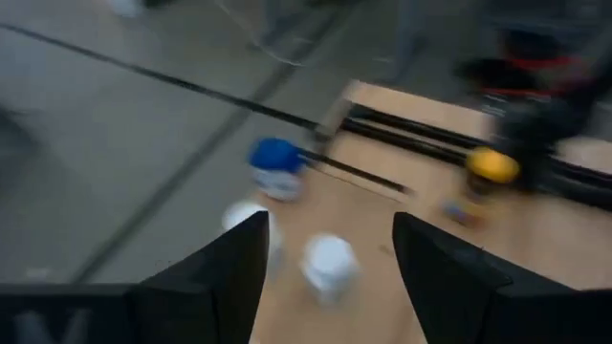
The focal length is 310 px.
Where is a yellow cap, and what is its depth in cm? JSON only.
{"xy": [491, 165], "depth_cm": 46.1}
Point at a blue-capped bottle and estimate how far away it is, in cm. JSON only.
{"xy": [274, 161], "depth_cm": 37.0}
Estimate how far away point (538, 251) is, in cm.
50.8
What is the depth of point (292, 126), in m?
1.975
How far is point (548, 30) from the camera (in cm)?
178.6
